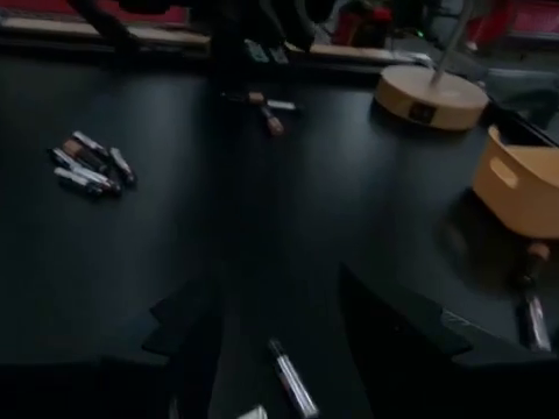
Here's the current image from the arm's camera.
in-plane offset from the gripper's centerline to the silver battery @ column 292, row 378: right 0.6 in, then down 3.8 in
the silver battery @ column 292, row 378 ahead of fingertips along the approach axis: 2.3 in
